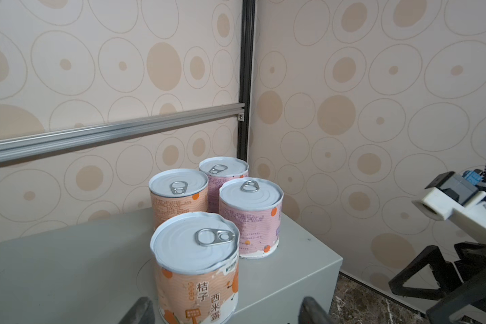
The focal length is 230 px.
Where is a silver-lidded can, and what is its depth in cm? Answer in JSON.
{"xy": [193, 244], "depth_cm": 18.3}
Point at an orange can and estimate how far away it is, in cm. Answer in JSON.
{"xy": [177, 187], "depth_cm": 28.1}
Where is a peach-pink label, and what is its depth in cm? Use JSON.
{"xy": [259, 223], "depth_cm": 24.1}
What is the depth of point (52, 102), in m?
0.436
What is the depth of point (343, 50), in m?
0.604
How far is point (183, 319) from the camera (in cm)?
17.7
